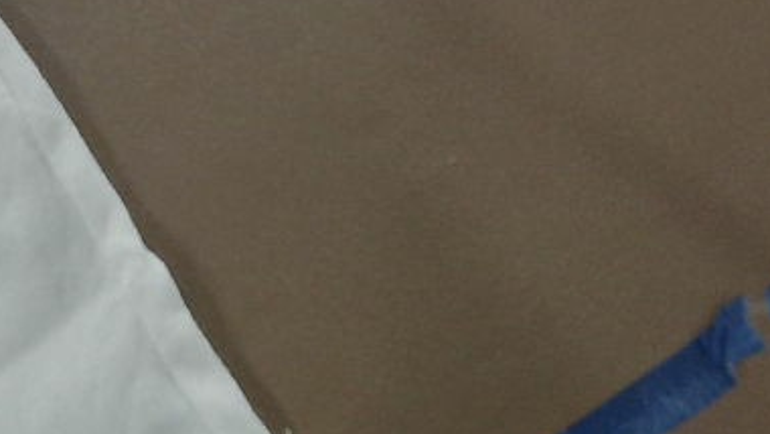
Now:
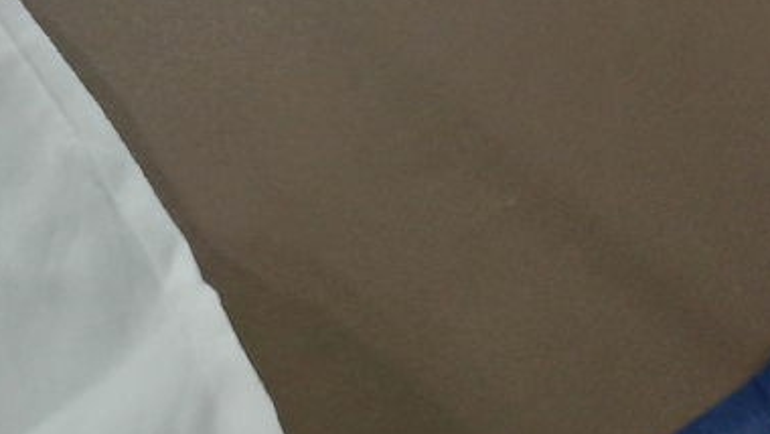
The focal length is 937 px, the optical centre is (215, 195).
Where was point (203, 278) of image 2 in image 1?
[141, 240]
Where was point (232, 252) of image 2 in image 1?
[168, 213]
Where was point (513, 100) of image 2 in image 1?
[457, 55]
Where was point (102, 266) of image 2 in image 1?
[37, 228]
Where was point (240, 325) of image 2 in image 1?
[176, 287]
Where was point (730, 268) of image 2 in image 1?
[676, 226]
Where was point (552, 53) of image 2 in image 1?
[497, 6]
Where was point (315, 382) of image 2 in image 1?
[251, 344]
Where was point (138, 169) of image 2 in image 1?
[75, 129]
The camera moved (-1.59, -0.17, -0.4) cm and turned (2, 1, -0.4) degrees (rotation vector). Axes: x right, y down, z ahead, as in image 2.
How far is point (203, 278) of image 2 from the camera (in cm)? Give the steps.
Match in image 1: (141, 240)
Lens distortion: small
Corrected for the turn = (141, 240) rotated by (-2, -1, 0.4) degrees = (124, 272)
Disparity in x = 124 - 203 = -79 px
Pixels from centre = 124 - 215 = -91 px
Depth = (focal length * move right - pixels from centre * move ahead) / disparity = (937 * (-1.59) - (-91) * (-0.4)) / (-79) = (-1489.83 - 36.4) / (-79) = -1526.23 / (-79) = 19.3 cm
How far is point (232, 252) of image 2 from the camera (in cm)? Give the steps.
Match in image 1: (168, 213)
Lens distortion: small
Corrected for the turn = (168, 213) rotated by (-2, -1, 0.4) degrees = (151, 245)
Disparity in x = 151 - 232 = -81 px
Pixels from centre = 151 - 215 = -64 px
Depth = (focal length * move right - pixels from centre * move ahead) / disparity = (937 * (-1.59) - (-64) * (-0.4)) / (-81) = (-1489.83 - 25.6) / (-81) = -1515.43 / (-81) = 18.7 cm
